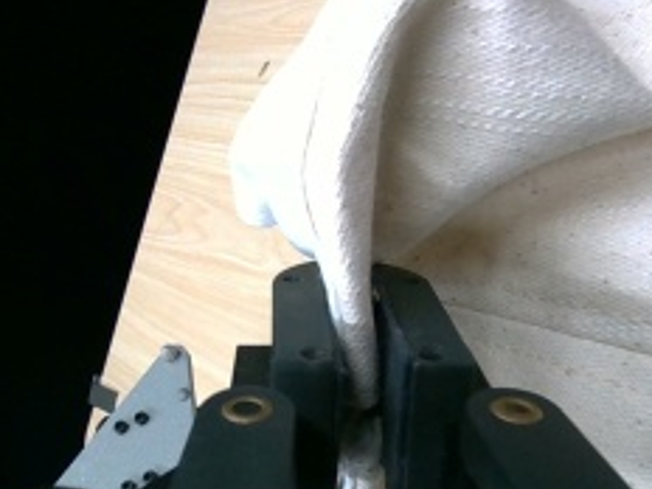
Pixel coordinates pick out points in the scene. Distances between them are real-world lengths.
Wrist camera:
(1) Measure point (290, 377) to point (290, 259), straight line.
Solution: about 35.2 cm
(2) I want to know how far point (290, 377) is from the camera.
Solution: about 7.9 cm
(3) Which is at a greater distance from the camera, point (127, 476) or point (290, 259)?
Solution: point (290, 259)
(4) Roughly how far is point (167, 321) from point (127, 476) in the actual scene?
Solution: about 33.8 cm
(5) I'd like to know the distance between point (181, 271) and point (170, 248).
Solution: about 2.8 cm
